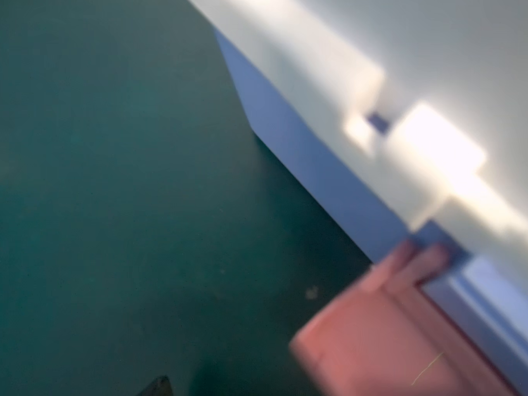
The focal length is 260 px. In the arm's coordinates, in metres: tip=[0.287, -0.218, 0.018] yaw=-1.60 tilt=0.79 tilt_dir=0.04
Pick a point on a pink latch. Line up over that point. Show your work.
Pink latch: at (411, 386)
Going straight down, the gripper lands at: (301, 375)
Offset right in the image ≈ 0.038 m
Offset up in the image ≈ -0.001 m
Image right, in the arm's axes = (cos(yaw), sin(yaw)) = (cos(-1.60), sin(-1.60)) = (-0.029, -1.000)
Image up, in the arm's axes = (-sin(yaw), cos(yaw)) = (1.000, -0.029)
Move = offset right × image right + offset up × image up = 0.038 × (-0.029, -1.000) + (-0.001) × (1.000, -0.029) = (-0.002, -0.038) m
Target = tip + move = (0.287, -0.218) + (-0.002, -0.038) = (0.285, -0.256) m
Distance to move = √((-0.002)² + (-0.038)²) = 0.038 m
Lined up to begin with (within 0.02 m)? 0.038 ≥ 0.02, so no
